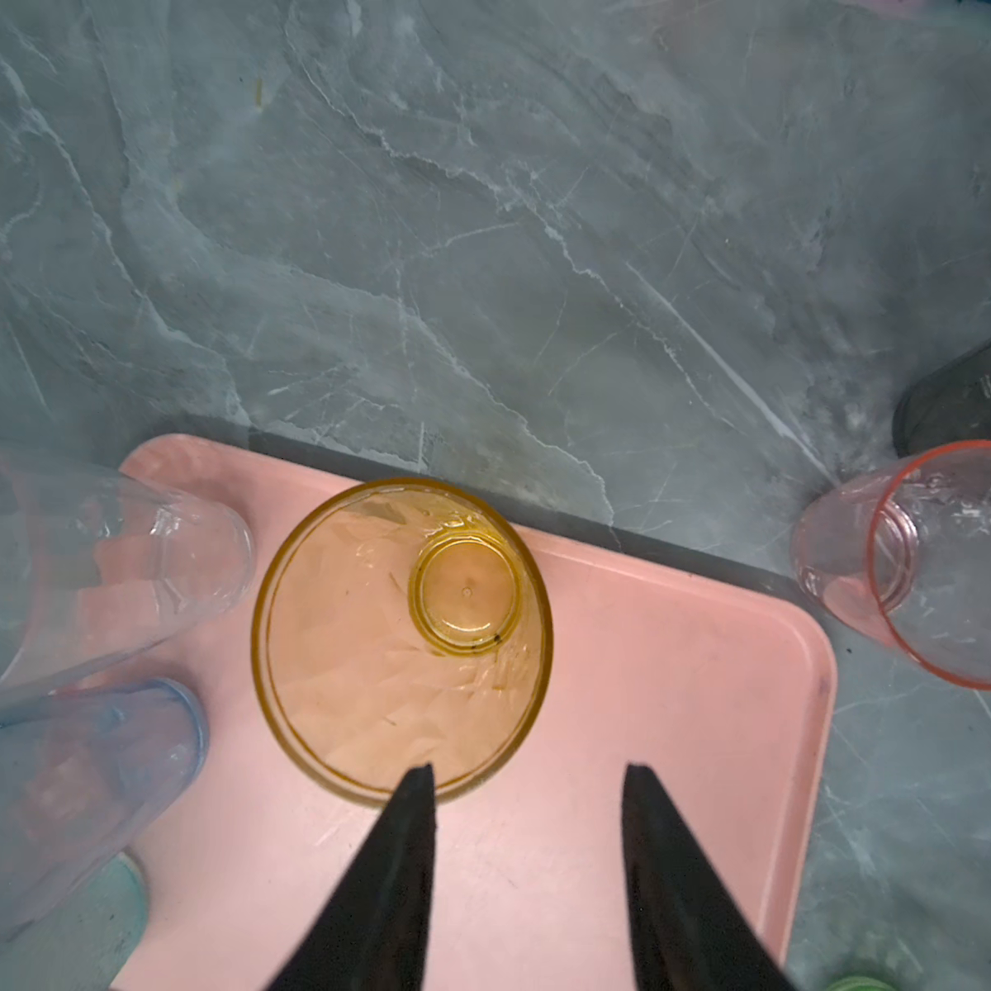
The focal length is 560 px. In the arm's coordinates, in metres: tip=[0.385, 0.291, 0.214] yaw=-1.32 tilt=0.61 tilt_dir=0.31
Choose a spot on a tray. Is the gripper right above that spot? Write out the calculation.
Tray: pixel (694, 669)
Spot straight below the gripper: (530, 645)
Offset right in the picture ≈ 0.084 m
Offset up in the picture ≈ -0.009 m
Picture right, in the arm's axes = (cos(yaw), sin(yaw)) = (cos(-1.32), sin(-1.32)) = (0.248, -0.969)
Picture up, in the arm's axes = (-sin(yaw), cos(yaw)) = (0.969, 0.248)
Move = offset right · picture right + offset up · picture up = 0.084 · (0.248, -0.969) + (-0.009) · (0.969, 0.248) = (0.012, -0.084) m
New position = tip + move = (0.385, 0.291) + (0.012, -0.084) = (0.397, 0.207) m
Length of the move = √(0.012² + (-0.084)²) = 0.085 m
Lined up (within 0.02 m)? 0.085 ≥ 0.02, so no
